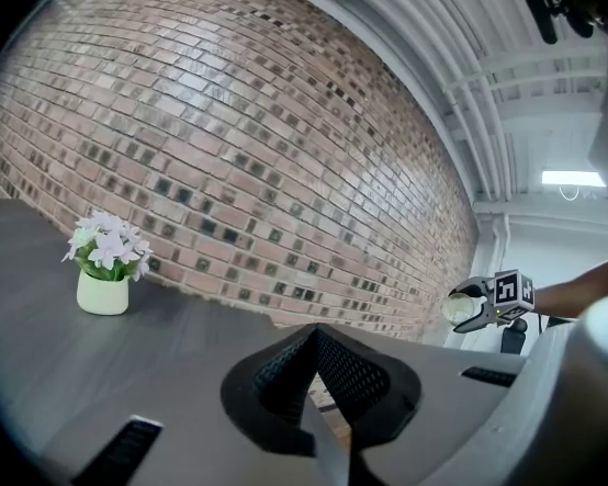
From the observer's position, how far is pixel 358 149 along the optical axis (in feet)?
2.24

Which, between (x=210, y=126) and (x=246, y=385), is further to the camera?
(x=210, y=126)

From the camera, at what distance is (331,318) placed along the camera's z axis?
2.515 feet

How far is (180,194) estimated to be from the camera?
0.45m

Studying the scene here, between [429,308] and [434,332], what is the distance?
607mm

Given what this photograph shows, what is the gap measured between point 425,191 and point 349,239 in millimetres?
768

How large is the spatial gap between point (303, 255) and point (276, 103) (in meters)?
0.60

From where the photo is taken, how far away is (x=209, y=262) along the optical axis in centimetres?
51.9

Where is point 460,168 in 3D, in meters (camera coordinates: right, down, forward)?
(1.673, -0.808, 1.242)

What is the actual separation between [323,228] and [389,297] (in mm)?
669

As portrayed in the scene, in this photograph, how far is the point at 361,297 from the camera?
32.66 inches

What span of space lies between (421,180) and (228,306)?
4.312 ft

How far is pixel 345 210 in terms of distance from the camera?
0.70 m

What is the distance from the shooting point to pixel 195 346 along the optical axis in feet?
1.03

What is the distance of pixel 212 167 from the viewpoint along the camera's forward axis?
1.557 feet

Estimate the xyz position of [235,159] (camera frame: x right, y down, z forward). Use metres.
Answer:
(-0.231, -0.274, 0.499)

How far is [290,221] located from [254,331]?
1.301ft

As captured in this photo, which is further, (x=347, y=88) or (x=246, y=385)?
(x=347, y=88)

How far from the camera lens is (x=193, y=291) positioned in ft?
1.67

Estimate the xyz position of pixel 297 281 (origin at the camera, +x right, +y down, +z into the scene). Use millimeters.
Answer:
(-25, 155, 661)

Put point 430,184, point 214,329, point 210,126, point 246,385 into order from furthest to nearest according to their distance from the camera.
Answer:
point 430,184 → point 210,126 → point 214,329 → point 246,385

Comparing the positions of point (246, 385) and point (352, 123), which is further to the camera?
point (352, 123)

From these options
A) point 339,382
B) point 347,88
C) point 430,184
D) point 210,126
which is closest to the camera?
point 339,382
